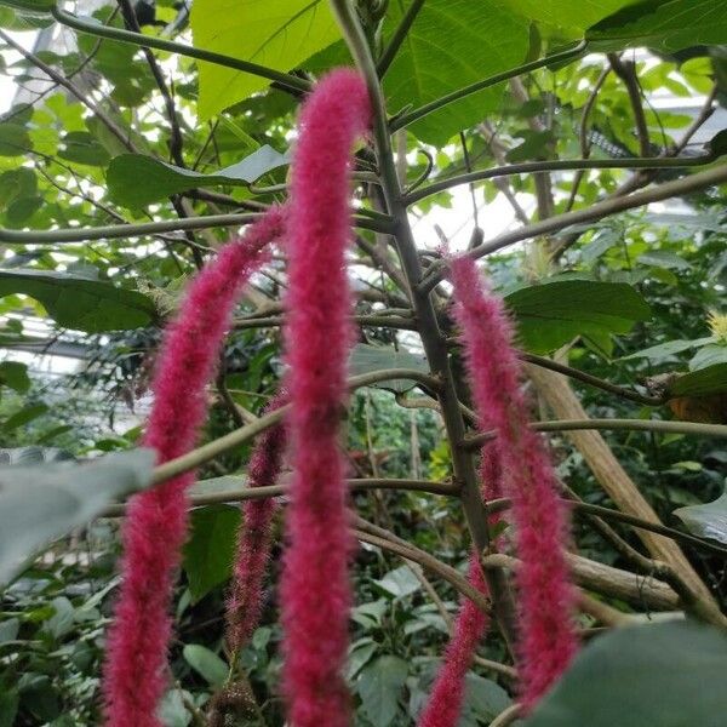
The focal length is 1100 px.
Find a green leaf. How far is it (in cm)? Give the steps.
Location: (172, 178)
Edges: (109, 183), (288, 161)
Size in the image = √((288 − 109)² + (183 − 161)²) = 180 px
Actual size ≈ 14.4 cm
Distance from the camera = focal length × actual size / size in the image = 1100 × 14.4 / 180 = 88.0 cm
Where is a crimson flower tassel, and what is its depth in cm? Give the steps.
Location: (520, 485)
Edges: (465, 256), (556, 677)
Size in the image = √((556 − 465)² + (677 − 256)²) = 431 px
Actual size ≈ 23.7 cm
Distance from the camera = focal length × actual size / size in the image = 1100 × 23.7 / 431 = 60.5 cm
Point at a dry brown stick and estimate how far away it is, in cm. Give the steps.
Location: (613, 476)
Edges: (531, 365), (715, 614)
Size in the image = √((715 − 531)² + (614 − 365)²) = 310 px
Actual size ≈ 42.0 cm
Distance from the camera = focal length × actual size / size in the image = 1100 × 42.0 / 310 = 149.0 cm
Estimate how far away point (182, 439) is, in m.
0.63
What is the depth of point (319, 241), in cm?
58.9
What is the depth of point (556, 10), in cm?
89.0
